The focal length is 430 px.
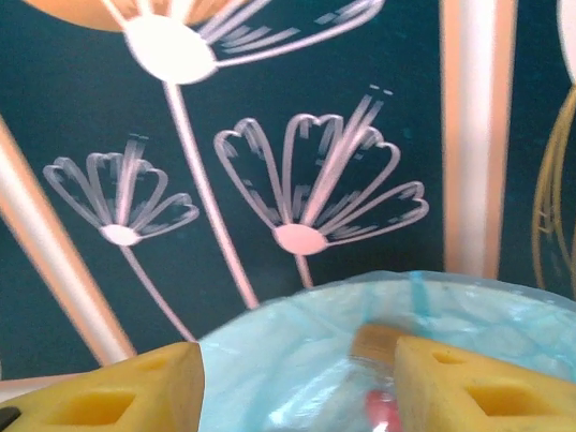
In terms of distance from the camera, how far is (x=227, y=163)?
1.023 feet

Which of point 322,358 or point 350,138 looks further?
point 350,138

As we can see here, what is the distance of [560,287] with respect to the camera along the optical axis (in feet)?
1.202

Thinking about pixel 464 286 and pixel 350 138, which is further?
pixel 350 138

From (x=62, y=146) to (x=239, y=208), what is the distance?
13.8cm

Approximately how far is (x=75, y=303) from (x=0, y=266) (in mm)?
72

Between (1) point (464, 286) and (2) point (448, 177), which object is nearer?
(1) point (464, 286)

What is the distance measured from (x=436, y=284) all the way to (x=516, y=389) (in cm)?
13.7

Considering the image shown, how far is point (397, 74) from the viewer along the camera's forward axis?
27.2 cm

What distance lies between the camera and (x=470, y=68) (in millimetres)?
268

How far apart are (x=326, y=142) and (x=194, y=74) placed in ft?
0.330

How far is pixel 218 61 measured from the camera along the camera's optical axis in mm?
272

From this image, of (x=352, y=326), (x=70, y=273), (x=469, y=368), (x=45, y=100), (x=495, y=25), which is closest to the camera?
(x=469, y=368)

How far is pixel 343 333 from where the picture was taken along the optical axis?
21.6 centimetres

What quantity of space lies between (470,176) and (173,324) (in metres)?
0.295

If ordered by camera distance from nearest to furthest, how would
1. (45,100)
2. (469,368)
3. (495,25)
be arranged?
(469,368) < (495,25) < (45,100)

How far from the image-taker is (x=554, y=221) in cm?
33.0

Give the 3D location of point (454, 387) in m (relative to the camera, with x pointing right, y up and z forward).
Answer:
(0.027, -0.028, 0.068)

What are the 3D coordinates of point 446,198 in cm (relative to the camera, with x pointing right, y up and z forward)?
(12.1, 1.3, 32.2)

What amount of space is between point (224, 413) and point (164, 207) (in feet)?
0.580

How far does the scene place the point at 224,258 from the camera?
0.361 metres

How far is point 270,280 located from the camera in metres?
0.373

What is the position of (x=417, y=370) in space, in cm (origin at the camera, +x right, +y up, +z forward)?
(2.4, -2.8, 7.7)
